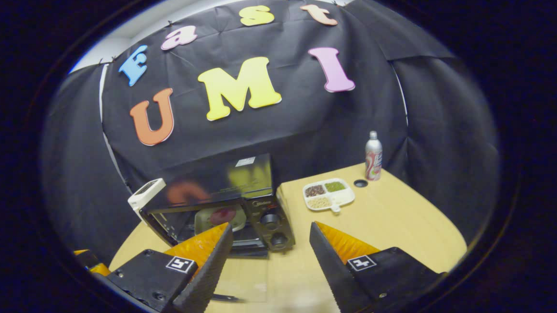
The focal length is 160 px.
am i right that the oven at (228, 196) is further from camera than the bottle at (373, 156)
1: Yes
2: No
2

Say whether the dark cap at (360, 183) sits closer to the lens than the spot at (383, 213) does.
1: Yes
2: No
2

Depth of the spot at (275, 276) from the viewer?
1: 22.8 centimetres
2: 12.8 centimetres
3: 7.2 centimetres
1

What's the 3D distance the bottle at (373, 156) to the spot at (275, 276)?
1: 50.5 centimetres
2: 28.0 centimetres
1

